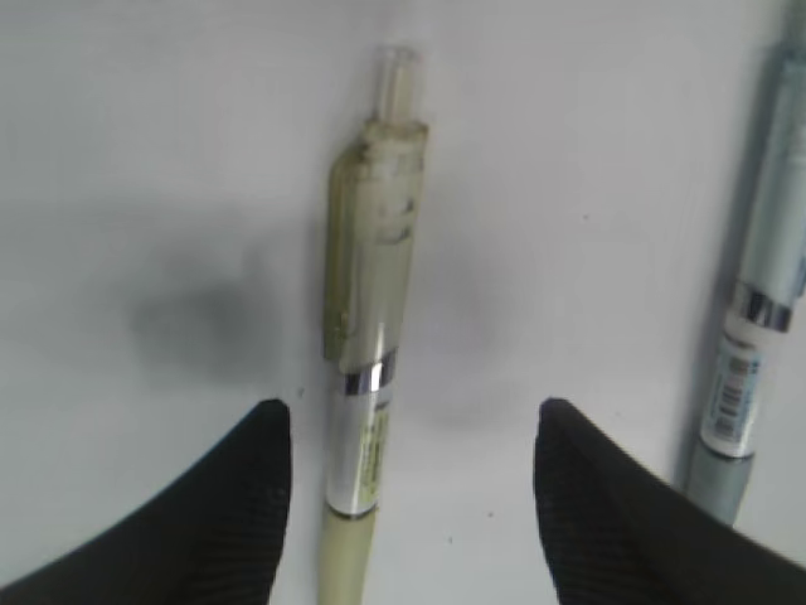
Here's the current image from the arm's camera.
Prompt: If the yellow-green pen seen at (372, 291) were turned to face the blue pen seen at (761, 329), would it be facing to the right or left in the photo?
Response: Right.

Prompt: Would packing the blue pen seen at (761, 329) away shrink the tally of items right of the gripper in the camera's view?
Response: Yes.

